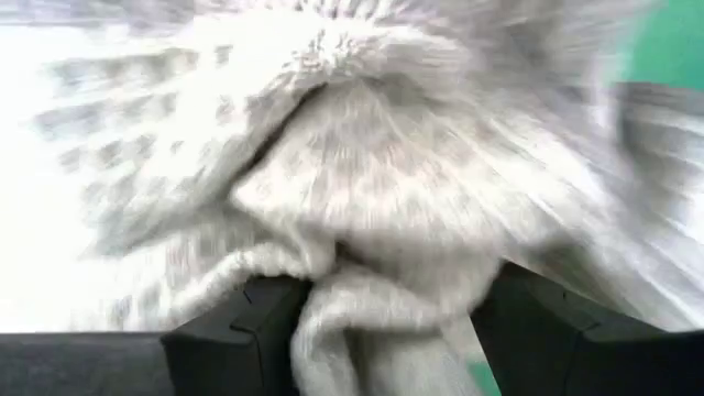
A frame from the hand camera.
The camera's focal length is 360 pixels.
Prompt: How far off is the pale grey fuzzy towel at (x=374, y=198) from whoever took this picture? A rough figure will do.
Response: approx. 0.08m

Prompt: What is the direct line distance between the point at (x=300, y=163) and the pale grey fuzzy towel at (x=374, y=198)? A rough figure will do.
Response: approx. 0.02m

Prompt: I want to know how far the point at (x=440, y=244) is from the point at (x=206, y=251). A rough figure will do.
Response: approx. 0.06m

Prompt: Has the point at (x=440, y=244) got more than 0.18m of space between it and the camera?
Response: no

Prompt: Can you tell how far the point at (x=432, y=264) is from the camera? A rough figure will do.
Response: approx. 0.08m

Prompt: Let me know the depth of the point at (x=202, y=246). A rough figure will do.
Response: approx. 0.09m

